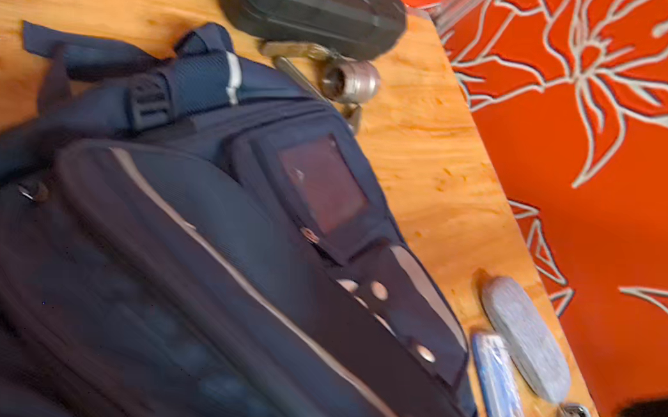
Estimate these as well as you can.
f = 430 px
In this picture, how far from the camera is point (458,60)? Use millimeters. 884 mm
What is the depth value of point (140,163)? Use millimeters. 206 mm
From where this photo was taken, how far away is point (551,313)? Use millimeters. 715 mm
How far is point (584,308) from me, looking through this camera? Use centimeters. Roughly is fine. 78 cm
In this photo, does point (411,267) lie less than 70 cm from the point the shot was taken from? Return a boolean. true
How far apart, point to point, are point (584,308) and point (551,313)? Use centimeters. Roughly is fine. 10 cm
